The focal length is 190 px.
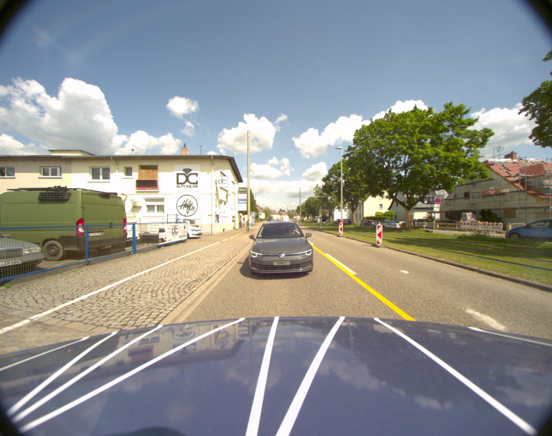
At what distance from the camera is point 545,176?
72.6ft

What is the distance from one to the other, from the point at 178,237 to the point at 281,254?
29.2ft

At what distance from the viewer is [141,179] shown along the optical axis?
58.0 ft

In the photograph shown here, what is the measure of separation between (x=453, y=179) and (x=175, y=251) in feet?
101

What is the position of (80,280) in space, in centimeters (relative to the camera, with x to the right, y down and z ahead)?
(-526, 161, 520)

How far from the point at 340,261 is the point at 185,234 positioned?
969cm

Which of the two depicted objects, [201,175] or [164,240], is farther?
[201,175]

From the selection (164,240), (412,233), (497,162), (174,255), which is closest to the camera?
(174,255)

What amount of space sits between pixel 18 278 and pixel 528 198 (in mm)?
40445

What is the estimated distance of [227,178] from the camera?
22.3 meters

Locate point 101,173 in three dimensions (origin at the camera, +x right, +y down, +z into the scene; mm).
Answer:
(-16359, -4374, 18050)

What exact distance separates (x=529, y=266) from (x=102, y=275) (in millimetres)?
13841

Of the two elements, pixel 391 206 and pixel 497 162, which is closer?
pixel 497 162

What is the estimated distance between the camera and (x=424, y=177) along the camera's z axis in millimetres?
19906

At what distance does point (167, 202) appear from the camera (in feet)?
58.8

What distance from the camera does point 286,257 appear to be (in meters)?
4.82

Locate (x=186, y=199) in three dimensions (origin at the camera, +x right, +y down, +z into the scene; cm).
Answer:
(-834, -194, 1786)

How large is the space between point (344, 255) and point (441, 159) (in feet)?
56.2

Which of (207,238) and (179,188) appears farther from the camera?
(179,188)

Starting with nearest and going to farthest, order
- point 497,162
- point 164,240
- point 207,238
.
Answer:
point 164,240 < point 207,238 < point 497,162

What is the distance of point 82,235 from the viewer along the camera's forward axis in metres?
6.81

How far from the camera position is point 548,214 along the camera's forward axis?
22.0m

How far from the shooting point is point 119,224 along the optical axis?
830cm
